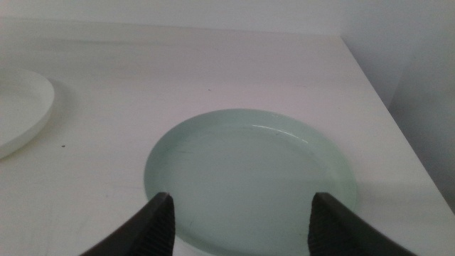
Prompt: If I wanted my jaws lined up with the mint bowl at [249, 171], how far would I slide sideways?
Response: 1.4 cm to the right

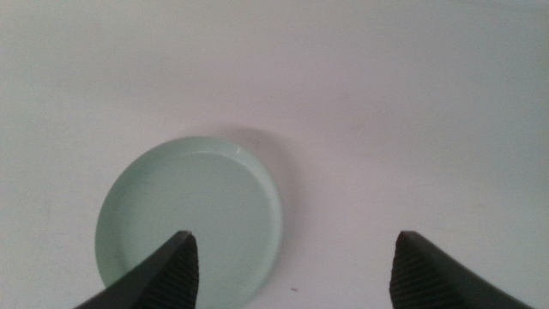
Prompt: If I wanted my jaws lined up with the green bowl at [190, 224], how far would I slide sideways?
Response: 9.7 cm to the left

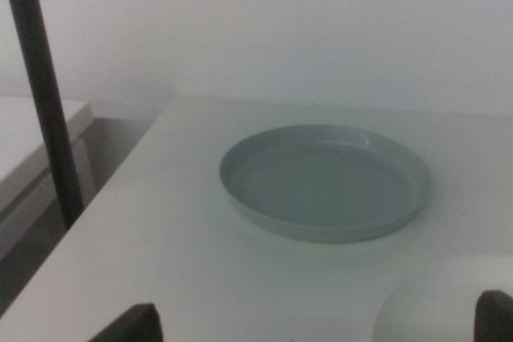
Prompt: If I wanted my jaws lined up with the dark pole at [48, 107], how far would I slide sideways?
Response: 20.2 cm to the left

